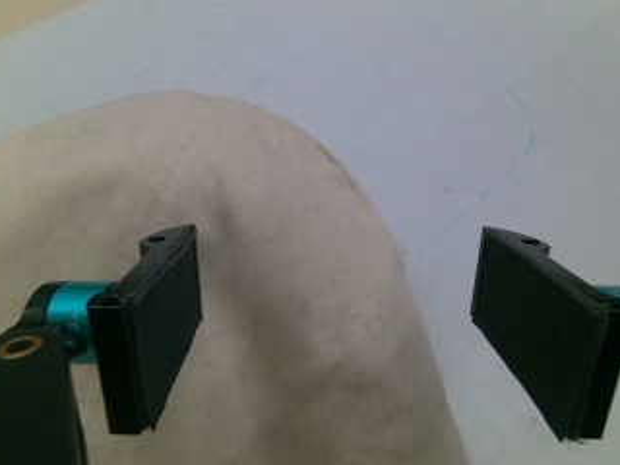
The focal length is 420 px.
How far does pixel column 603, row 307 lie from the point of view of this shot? It's roughly 6.7 cm from the lens.
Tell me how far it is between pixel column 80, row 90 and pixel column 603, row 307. Just about 20.7 cm.
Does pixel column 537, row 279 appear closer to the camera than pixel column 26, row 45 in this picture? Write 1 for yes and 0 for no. 1
